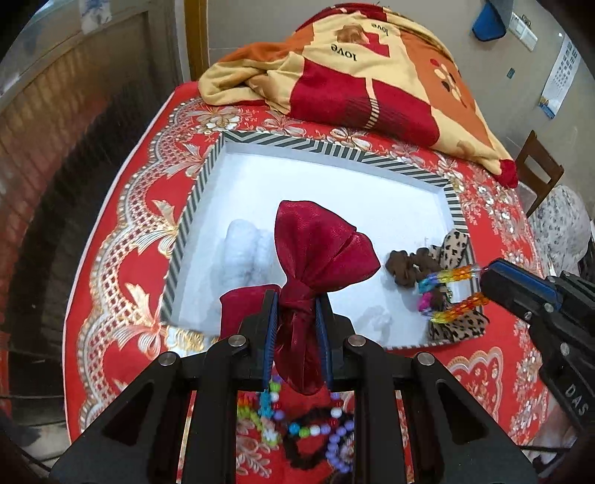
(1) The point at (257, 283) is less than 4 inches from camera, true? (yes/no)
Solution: No
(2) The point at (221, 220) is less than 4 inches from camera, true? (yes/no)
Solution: No
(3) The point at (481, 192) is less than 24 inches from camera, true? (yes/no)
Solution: Yes
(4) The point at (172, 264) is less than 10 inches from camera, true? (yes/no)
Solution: Yes
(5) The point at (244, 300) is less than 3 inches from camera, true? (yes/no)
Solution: No
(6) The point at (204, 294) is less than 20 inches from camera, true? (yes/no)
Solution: Yes
